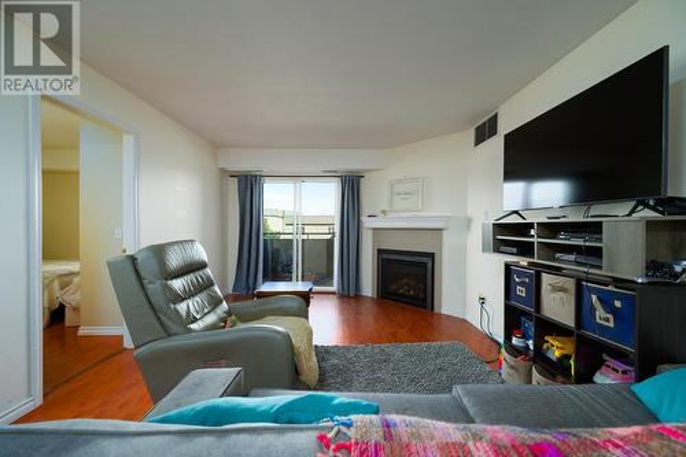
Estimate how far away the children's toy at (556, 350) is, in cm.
190.7
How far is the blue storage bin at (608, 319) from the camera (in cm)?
146.6
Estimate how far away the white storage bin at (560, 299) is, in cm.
181.0
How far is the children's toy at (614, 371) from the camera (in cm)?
155.6
